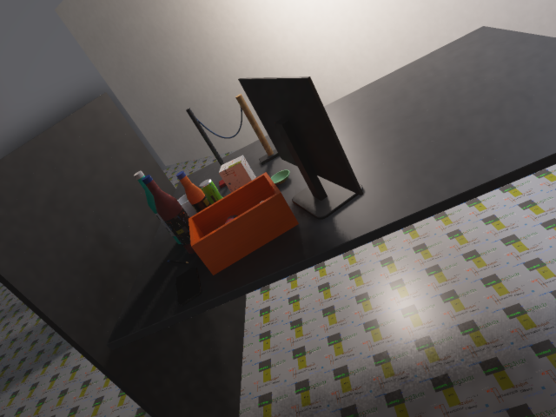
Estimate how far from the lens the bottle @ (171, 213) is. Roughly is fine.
around 1.3 m
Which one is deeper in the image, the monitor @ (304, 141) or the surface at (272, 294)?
the surface at (272, 294)
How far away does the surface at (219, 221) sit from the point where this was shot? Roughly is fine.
around 1.3 m
